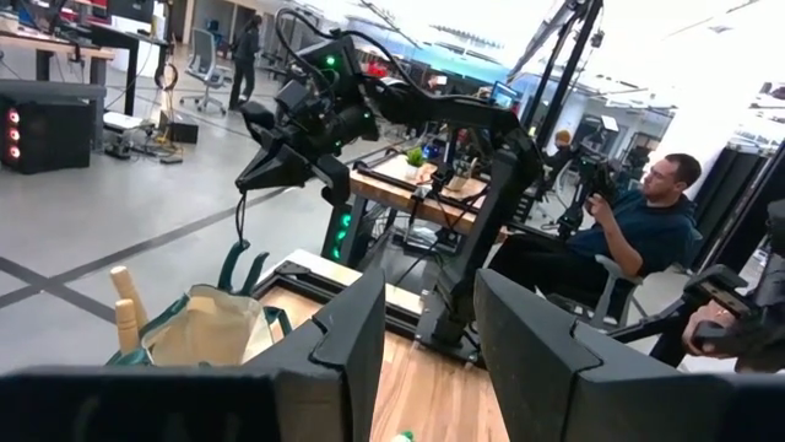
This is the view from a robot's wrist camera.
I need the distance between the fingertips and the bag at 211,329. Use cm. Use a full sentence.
Measured at the fingertips, my distance to the bag at 211,329 is 44.6 cm.

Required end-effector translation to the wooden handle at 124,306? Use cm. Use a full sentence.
The hand-frame displacement from the fingertips to the wooden handle at 124,306 is 28.7 cm to the left, 16.0 cm down and 25.0 cm forward.

